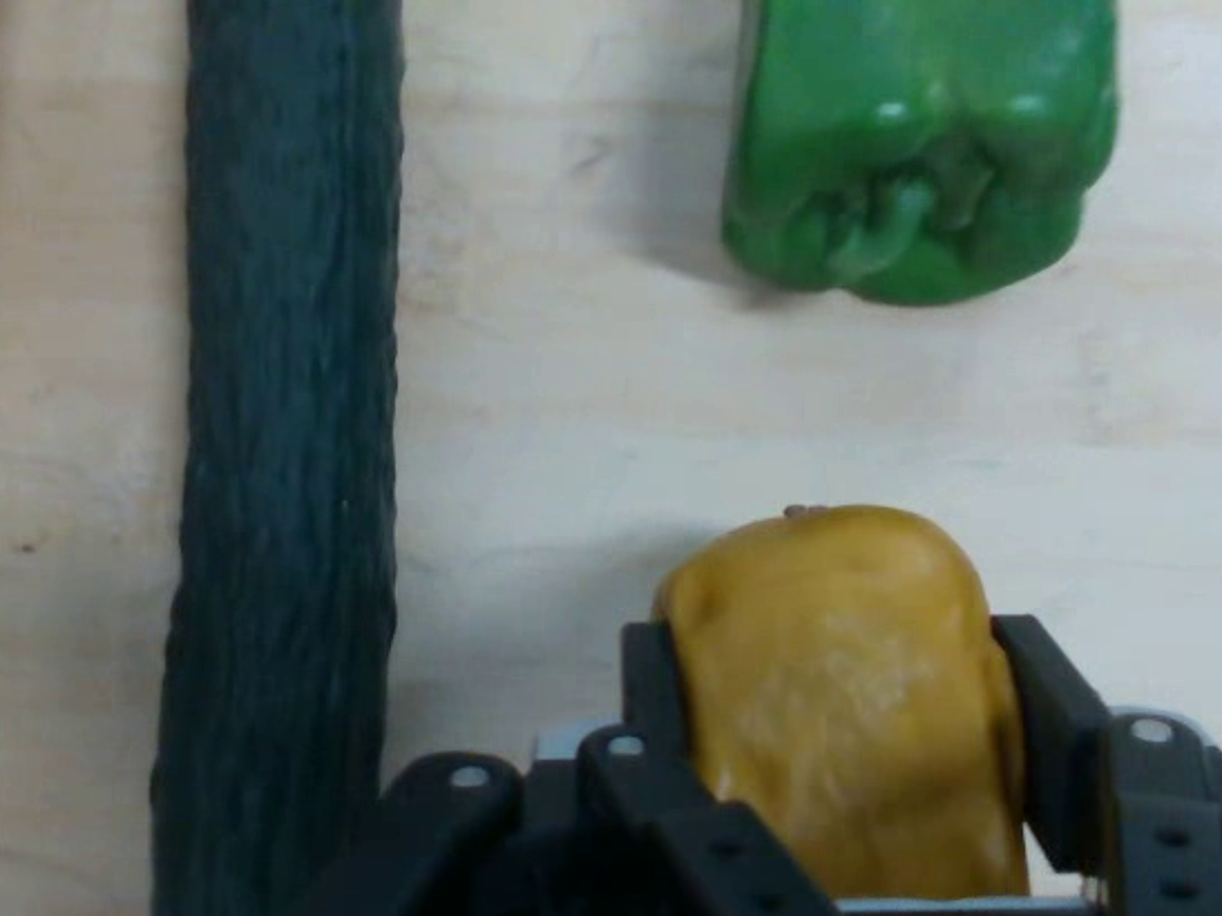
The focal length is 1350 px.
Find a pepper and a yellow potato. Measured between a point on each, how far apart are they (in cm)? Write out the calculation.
Pepper: at (923, 141), depth ~ 21.6 cm
Yellow potato: at (856, 682), depth ~ 16.9 cm
Offset in the image plane ~ 8.3 cm
Depth offset = 21.6 - 16.9 = 4.7 cm
Total distance = sqrt(offset in the image plane**2 + depth offset**2) = sqrt(8.3**2 + 4.7**2) = 9.5 cm
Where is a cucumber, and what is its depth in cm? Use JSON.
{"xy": [282, 514], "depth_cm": 22.2}
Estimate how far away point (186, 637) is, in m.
0.22
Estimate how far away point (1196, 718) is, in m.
0.25
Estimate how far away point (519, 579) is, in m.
0.25
